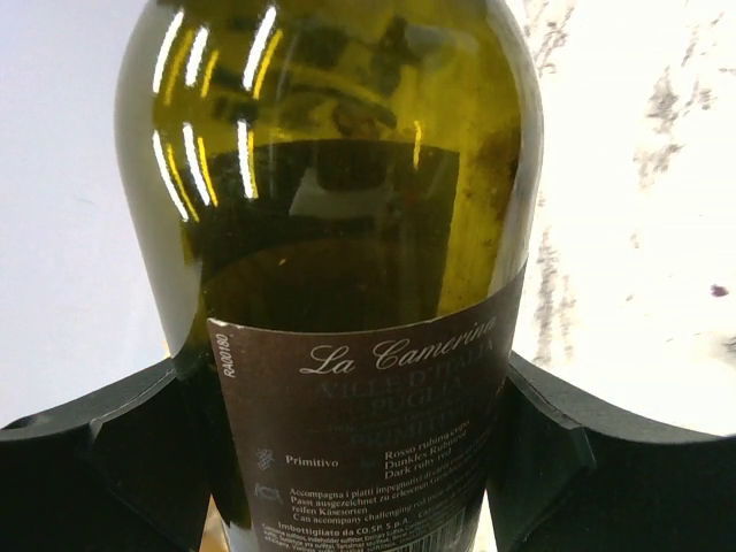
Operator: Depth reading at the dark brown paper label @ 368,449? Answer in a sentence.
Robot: That's 7.1 centimeters.
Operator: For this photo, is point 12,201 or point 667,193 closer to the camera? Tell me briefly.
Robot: point 667,193
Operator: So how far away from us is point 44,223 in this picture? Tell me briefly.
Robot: Roughly 56.9 centimeters from the viewpoint.
